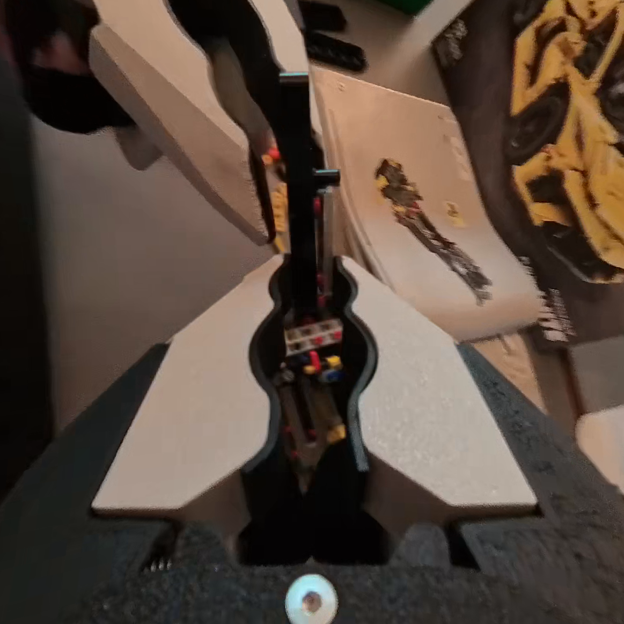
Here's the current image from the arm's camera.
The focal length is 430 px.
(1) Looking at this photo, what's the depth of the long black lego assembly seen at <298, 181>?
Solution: Roughly 12.1 centimetres
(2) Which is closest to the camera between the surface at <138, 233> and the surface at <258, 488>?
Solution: The surface at <258, 488>
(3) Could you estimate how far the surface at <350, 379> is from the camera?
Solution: Roughly 27.7 centimetres
